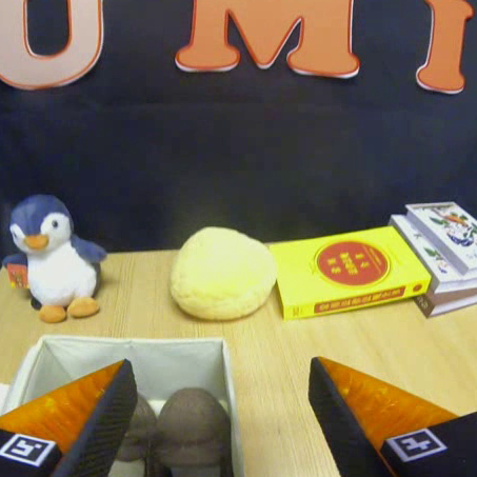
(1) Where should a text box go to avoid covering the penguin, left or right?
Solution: Right
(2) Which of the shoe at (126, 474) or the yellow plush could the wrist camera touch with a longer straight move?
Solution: The yellow plush
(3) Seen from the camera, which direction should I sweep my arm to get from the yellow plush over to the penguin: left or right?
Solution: Left
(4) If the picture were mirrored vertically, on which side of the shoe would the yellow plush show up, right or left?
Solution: Right
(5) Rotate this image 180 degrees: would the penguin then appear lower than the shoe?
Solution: Yes
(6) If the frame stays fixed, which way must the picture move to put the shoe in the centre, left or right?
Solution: Right
